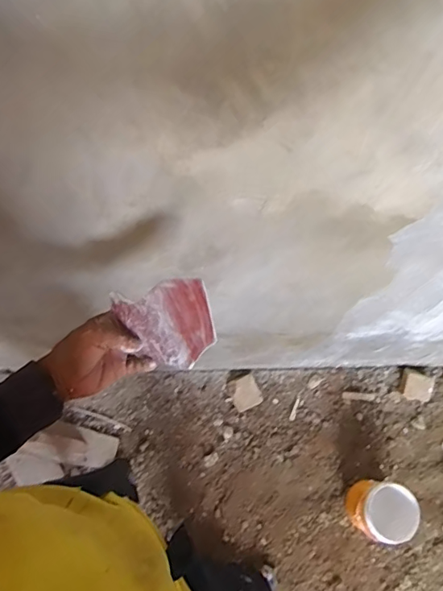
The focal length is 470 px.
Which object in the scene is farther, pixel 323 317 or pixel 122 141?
pixel 323 317

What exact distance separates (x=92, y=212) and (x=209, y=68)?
10.05 inches

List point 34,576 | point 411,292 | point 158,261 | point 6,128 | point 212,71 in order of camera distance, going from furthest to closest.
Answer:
1. point 411,292
2. point 158,261
3. point 6,128
4. point 212,71
5. point 34,576

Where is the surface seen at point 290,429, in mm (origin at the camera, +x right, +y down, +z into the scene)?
(216, 421, 1483)

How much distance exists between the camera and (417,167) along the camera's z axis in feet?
1.661

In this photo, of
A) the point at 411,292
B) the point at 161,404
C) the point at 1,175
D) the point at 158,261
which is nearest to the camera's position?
the point at 1,175

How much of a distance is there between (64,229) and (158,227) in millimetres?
120

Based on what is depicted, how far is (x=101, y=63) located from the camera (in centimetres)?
35.3

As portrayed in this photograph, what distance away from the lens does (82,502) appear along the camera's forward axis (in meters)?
0.500

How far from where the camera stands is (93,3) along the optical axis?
0.307 m

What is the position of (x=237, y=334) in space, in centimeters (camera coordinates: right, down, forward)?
(3.6, 9.1, 109.4)

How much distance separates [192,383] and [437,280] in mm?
867

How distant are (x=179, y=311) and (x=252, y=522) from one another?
1.066 meters

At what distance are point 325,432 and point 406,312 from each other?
0.655 meters

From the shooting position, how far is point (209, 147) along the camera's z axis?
459 mm

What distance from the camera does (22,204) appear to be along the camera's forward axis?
1.775 ft

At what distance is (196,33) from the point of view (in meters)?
0.336

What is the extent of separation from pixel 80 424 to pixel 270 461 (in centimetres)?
57.9

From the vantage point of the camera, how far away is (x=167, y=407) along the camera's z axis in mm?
1458

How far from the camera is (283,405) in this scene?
1.502m

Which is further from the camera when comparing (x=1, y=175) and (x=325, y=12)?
(x=1, y=175)

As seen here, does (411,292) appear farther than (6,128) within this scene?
Yes

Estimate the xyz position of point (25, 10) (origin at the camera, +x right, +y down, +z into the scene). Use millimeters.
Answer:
(-129, -188, 311)
